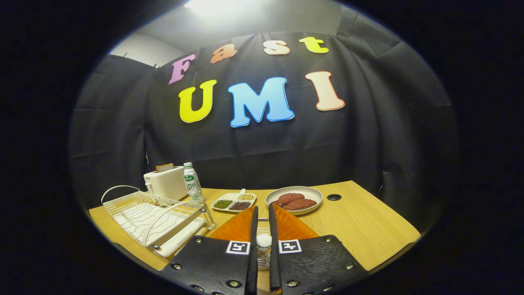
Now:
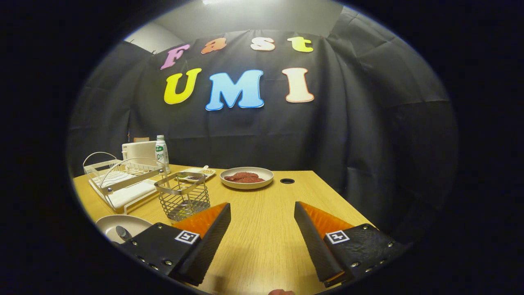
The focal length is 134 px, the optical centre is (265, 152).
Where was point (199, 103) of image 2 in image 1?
[222, 119]
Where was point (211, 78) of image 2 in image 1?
[230, 89]
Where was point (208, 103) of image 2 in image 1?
[232, 118]
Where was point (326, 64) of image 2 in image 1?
[346, 65]
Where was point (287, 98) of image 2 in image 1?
[318, 106]
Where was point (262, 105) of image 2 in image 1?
[293, 116]
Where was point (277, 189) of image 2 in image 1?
[328, 208]
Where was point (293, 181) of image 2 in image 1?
[339, 196]
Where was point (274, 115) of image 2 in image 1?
[306, 126]
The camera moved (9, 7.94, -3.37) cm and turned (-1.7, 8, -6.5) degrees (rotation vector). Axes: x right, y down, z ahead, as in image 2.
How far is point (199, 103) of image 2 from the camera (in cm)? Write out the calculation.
Match in image 1: (222, 119)
Lens distortion: too large to triangulate
Depth by eye ~ 68.9 cm
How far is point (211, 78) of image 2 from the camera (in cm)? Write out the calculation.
Match in image 1: (230, 89)
Lens distortion: too large to triangulate
Depth by eye ~ 67.3 cm
